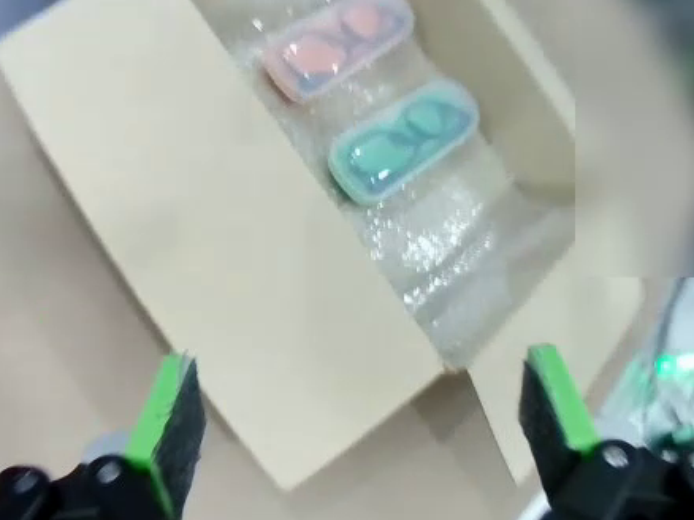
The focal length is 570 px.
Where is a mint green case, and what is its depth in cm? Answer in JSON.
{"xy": [379, 156], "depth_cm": 47.8}
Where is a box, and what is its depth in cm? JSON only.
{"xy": [306, 401], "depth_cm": 33.8}
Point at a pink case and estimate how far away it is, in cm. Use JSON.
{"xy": [344, 37], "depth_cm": 48.8}
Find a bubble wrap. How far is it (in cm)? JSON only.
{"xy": [453, 240], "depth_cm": 50.3}
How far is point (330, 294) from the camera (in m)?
0.351
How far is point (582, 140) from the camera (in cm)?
49.4
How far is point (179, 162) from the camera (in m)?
0.342
